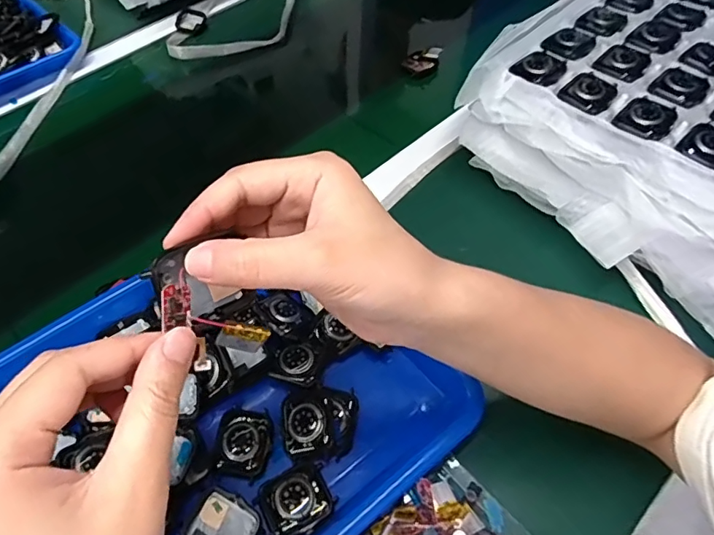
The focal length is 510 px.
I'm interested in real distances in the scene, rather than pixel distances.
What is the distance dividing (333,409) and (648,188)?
29.4 cm

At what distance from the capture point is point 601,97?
1.451 ft

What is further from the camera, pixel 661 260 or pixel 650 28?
pixel 650 28

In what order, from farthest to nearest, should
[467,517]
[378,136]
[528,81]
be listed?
[378,136] → [528,81] → [467,517]

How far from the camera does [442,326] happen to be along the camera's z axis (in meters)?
0.238

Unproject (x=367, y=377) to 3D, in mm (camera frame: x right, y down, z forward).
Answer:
(5, 78, 378)

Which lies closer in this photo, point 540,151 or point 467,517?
point 467,517

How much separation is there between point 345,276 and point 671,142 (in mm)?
338

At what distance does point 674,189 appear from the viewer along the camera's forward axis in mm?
411

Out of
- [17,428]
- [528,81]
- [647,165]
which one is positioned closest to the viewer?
[17,428]

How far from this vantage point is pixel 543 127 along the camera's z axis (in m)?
0.449

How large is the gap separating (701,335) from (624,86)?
208mm

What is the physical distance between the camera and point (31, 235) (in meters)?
1.016

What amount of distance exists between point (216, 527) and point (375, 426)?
12.2 cm

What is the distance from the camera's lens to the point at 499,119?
1.552 feet

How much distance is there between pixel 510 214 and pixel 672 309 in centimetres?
14.3

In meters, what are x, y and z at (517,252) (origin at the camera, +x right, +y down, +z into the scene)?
(0.141, -0.015, 0.480)

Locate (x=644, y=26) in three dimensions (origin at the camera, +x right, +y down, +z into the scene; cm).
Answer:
(26.5, -22.7, 50.0)

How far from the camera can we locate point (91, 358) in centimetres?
16.3

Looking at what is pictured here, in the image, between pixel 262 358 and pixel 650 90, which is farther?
pixel 650 90

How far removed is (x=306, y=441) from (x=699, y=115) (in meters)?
0.391

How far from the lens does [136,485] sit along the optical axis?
154mm

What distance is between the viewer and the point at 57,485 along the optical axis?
0.142 m
